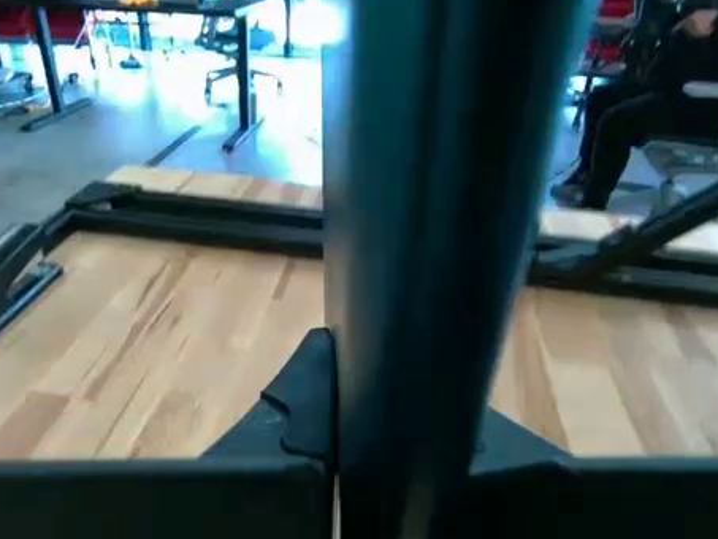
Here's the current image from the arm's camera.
What is the direct line distance between point <507, 443> and point <189, 378>? I need it in cm.
34.0 cm

Distance of point <205, 332> from the lens? I need it in cm.
41.2 cm

What distance is point <190, 381> from the camera at? I need it in cm.
36.5 cm

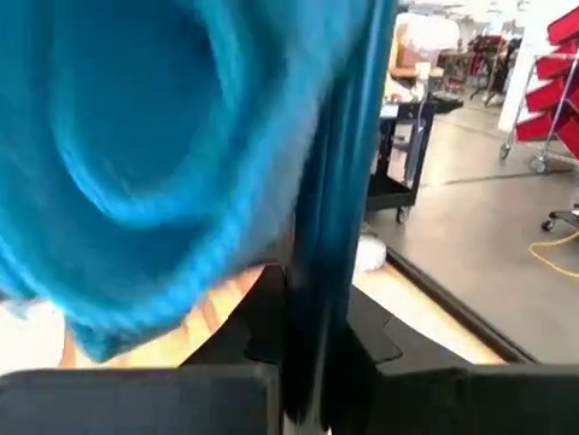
What is the direct line distance between point <516, 225> and point <387, 162>? I need it in cm.
121.7 cm

Distance of point <287, 294> from the lens? I need it in cm.
7.9 cm

What distance is point <387, 162> from the camera at? I need it in cm.
368.5 cm

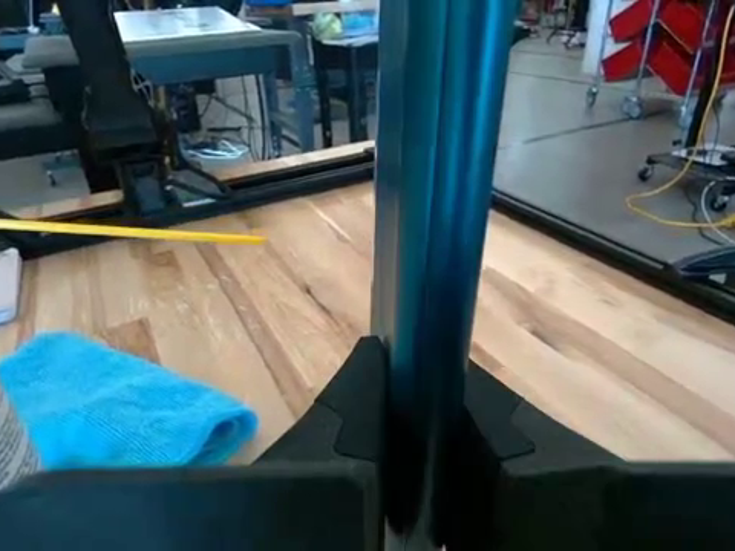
What is the direct line distance between point <351, 406> and point <259, 42>? I need it in cm.
101.5 cm

Distance of point <680, 78> from the lens? I need it in cm.
468.1 cm

What distance is point <650, 328> from the camera at? I need it in cm.
41.6 cm

